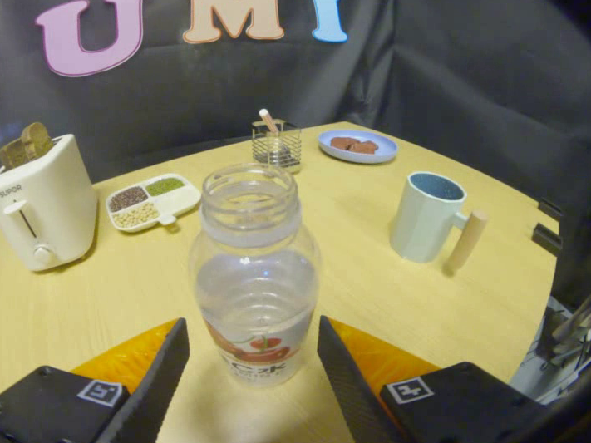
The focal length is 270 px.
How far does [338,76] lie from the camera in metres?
0.870

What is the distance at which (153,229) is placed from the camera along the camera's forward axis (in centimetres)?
35.5

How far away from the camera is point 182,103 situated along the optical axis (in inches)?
24.54

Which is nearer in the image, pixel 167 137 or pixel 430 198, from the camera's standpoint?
pixel 430 198

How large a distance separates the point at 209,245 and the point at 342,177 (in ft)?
1.504

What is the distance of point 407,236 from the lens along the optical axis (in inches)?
13.10

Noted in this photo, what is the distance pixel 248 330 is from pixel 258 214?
6.2 cm

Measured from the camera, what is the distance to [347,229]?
39.1 centimetres

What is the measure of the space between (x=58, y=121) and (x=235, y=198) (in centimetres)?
70.1

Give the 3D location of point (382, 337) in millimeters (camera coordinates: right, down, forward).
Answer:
(92, 133, 244)

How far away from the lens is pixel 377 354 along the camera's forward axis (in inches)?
4.14

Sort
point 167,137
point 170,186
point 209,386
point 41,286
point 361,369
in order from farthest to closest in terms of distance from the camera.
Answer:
point 167,137 > point 170,186 > point 41,286 > point 209,386 > point 361,369

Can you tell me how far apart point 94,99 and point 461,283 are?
851 millimetres

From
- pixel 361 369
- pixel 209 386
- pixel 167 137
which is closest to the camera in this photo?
pixel 361 369

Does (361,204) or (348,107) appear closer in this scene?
(361,204)

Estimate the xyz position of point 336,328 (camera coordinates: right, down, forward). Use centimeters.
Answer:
(2.3, 6.5, 13.4)

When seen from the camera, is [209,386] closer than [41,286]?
Yes

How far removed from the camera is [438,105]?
3.293 ft

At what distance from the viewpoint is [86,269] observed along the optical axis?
0.902 ft

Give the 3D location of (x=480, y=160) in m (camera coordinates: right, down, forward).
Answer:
(0.844, -0.305, 0.995)

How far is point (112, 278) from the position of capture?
271 mm

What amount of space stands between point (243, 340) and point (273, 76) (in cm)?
85.0

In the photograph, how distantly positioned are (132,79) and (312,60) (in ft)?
1.936
